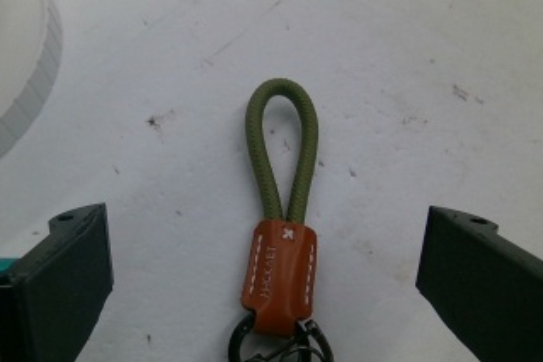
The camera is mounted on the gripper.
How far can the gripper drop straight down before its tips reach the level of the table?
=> about 0.031 m
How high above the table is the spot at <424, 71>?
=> about 0.000 m
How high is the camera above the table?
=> about 0.138 m
